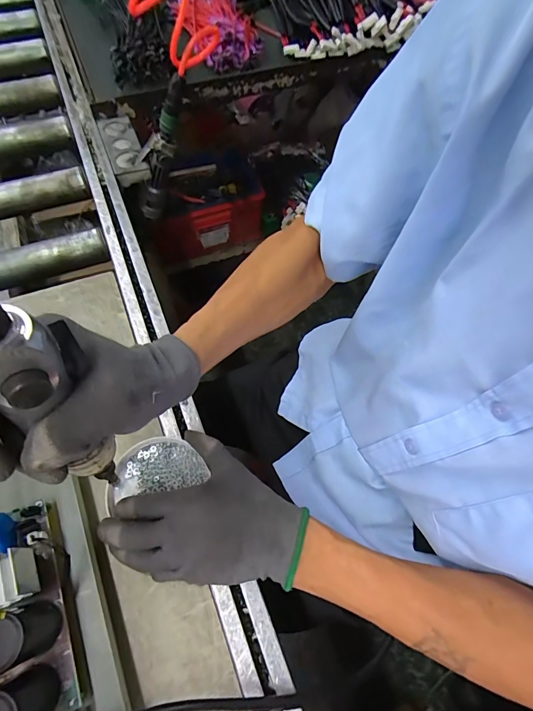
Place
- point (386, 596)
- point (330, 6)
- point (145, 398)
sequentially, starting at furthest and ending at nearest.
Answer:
1. point (330, 6)
2. point (386, 596)
3. point (145, 398)

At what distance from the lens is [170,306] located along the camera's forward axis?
1.011m

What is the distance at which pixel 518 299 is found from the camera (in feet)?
0.688

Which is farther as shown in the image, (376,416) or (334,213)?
(376,416)

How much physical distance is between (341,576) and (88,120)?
2.449ft

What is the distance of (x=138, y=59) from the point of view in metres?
0.625

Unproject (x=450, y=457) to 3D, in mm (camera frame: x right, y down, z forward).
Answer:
(132, 75, 259)

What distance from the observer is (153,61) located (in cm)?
63.5

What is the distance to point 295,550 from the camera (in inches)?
11.18

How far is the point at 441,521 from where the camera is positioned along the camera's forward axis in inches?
11.32

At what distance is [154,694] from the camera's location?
25.8 cm

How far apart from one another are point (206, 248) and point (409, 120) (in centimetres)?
82.9

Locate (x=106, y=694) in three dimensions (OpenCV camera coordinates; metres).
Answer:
(-0.118, 0.249, 0.242)

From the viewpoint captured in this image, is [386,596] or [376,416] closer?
[386,596]

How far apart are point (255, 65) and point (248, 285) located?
0.595 metres

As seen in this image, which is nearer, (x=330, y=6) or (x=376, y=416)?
(x=376, y=416)

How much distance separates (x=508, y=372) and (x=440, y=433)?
0.073 meters

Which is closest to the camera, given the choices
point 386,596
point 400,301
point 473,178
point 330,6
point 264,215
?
point 473,178

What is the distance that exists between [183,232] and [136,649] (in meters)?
0.869

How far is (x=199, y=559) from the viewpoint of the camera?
274 millimetres

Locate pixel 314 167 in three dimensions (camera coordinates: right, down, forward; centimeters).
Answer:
(12.1, -48.5, 96.9)

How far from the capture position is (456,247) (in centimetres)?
26.7

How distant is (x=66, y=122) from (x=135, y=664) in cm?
78.4
